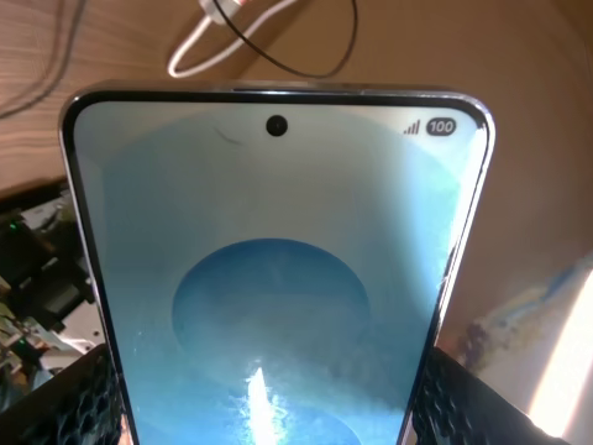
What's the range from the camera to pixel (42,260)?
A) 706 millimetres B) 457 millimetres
B) 457 millimetres
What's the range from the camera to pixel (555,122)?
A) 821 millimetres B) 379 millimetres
A) 821 millimetres
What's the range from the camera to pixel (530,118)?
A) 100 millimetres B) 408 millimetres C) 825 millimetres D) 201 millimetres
C) 825 millimetres
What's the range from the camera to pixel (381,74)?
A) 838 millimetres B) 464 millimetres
A) 838 millimetres
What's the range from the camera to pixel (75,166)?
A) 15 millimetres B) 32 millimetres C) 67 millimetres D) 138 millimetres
C) 67 millimetres
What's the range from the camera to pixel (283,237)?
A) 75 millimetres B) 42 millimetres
A) 75 millimetres
